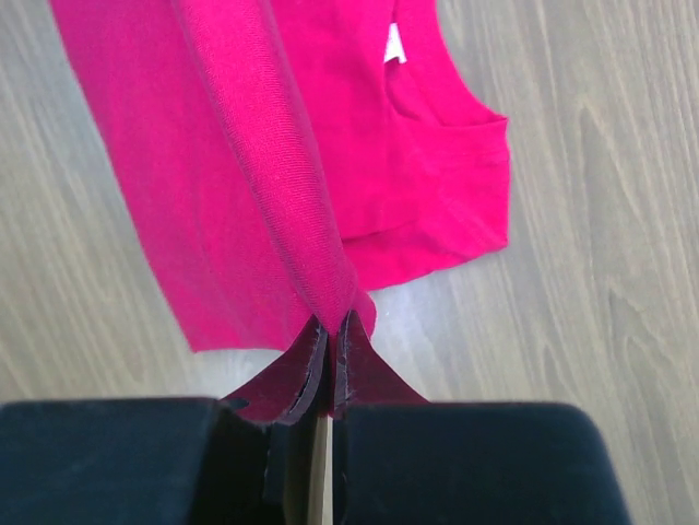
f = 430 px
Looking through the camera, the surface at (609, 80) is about 297 millimetres away.
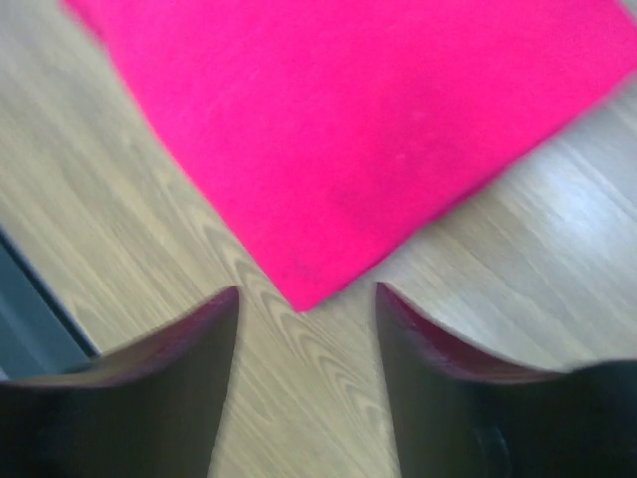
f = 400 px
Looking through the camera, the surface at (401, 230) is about 216 millimetres away.
